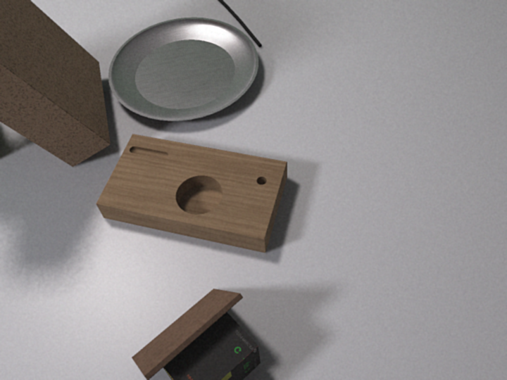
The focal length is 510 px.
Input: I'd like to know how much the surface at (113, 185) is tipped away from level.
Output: 0 degrees.
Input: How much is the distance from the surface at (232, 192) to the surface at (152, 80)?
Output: 201 mm.
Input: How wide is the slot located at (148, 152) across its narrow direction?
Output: 9 mm.
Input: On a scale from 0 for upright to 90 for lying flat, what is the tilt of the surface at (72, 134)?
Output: 0 degrees.
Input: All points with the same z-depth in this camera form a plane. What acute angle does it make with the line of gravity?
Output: 55 degrees.
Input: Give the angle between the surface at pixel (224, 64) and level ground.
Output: 0 degrees.
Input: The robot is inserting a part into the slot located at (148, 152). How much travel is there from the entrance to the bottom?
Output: 4 mm.
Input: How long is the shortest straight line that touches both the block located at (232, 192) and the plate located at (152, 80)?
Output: 32 mm.
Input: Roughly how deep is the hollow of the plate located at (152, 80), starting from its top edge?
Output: 11 mm.
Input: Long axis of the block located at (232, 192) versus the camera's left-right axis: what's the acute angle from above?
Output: 15 degrees.
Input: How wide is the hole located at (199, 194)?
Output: 43 mm.
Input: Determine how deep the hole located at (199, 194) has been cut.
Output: 16 mm.
